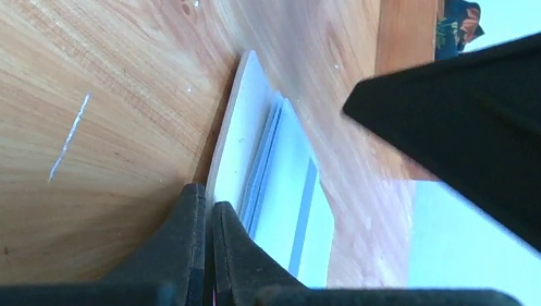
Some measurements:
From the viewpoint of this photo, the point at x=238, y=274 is 8.6 centimeters away.
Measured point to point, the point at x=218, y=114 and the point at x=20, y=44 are 8.5 centimeters apart.
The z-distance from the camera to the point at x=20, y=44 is 8.9 centimeters.
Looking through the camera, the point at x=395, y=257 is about 61.8 centimeters away.
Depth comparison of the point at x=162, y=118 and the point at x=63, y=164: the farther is the point at x=162, y=118.
